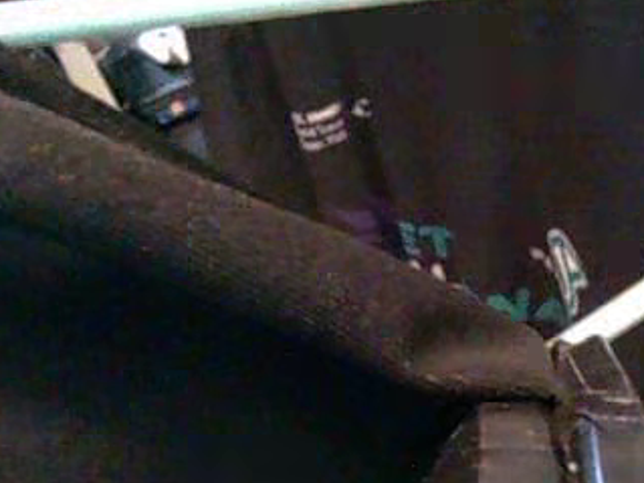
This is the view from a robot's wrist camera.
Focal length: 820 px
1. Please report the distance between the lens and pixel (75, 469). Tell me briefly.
Around 10.4 cm.
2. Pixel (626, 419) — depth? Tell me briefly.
Close to 7.9 cm.
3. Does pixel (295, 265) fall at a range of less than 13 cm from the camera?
yep
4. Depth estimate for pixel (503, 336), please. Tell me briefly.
About 9.0 cm from the camera.
